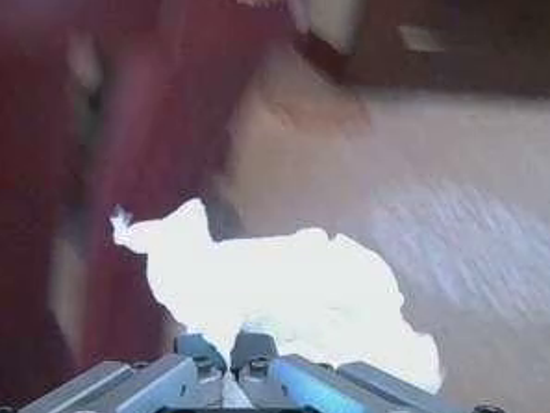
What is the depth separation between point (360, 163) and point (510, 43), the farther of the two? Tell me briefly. Roughly 39 cm.
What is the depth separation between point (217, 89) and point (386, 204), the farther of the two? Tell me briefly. Roughly 122 cm.
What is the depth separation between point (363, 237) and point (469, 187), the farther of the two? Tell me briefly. Roughly 27 cm.
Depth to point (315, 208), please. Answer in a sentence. Its depth is about 152 cm.
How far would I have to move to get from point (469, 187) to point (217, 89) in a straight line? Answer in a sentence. It's about 145 cm.
